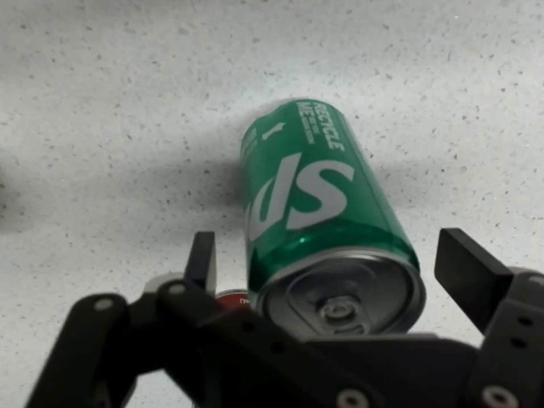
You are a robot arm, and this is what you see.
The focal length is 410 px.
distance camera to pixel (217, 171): 8.7 in.
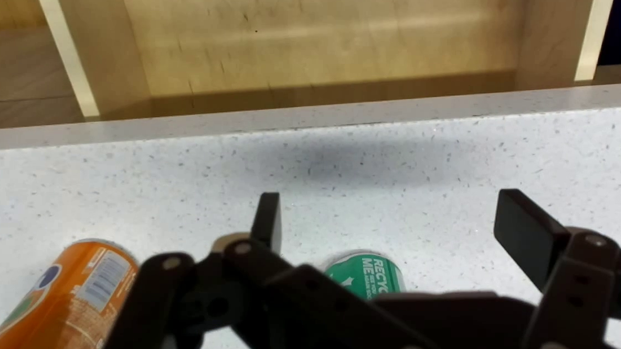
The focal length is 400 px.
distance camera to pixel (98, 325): 9.4 in.
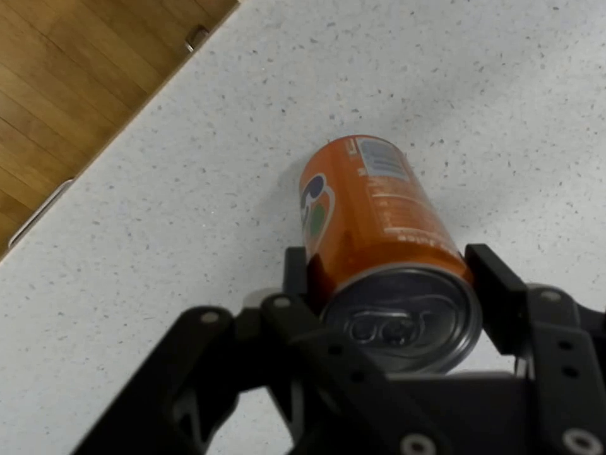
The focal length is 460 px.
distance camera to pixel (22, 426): 14.2 in.
